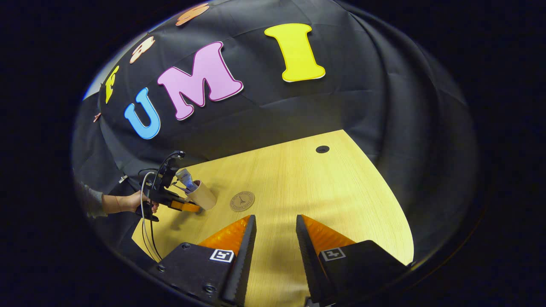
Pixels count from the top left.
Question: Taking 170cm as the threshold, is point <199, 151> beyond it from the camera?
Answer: no

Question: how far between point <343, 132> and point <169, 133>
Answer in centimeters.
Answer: 93.8cm

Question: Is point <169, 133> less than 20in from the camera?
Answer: no

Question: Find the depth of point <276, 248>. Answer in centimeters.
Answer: 24.4cm

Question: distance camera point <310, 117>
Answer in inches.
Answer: 22.5in

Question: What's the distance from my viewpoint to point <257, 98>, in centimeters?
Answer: 51.6cm

